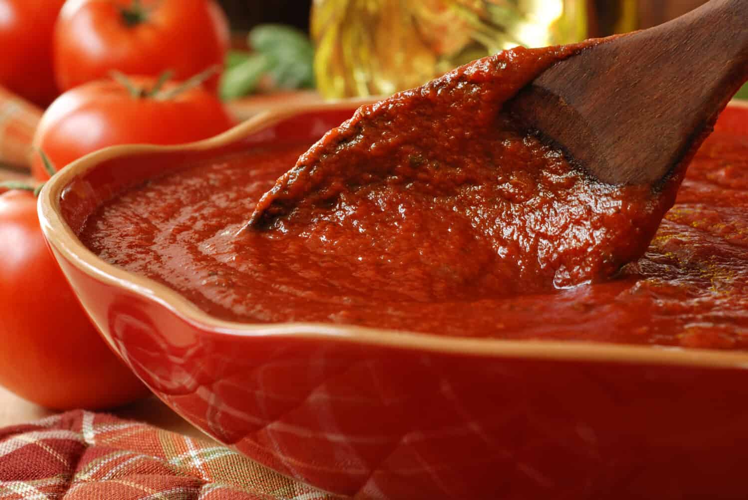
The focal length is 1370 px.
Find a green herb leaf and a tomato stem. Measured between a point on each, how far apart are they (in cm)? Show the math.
Green herb leaf: pixel (270, 61), depth ≈ 65.9 cm
Tomato stem: pixel (188, 83), depth ≈ 48.4 cm
Difference across the image ≈ 3.6 cm
Depth difference = 65.9 − 48.4 = 17.5 cm
Distance = √(difference across the image² + depth difference²) = √(3.6² + 17.5²) = 17.9 cm
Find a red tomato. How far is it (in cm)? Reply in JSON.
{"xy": [122, 120], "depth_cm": 46.6}
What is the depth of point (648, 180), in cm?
33.6
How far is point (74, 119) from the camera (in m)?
0.47
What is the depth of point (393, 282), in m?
0.33
